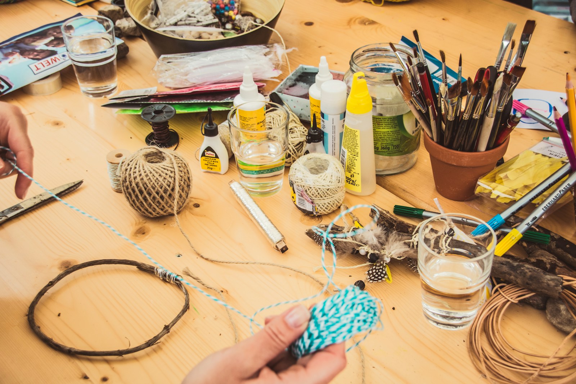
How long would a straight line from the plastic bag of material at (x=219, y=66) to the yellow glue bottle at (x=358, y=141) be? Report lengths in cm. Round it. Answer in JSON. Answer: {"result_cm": 25}
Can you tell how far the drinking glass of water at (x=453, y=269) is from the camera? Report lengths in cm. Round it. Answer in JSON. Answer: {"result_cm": 62}
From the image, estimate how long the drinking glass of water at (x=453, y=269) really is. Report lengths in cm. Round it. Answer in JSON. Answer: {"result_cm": 10}
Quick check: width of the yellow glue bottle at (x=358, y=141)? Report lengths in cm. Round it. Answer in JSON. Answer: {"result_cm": 3}
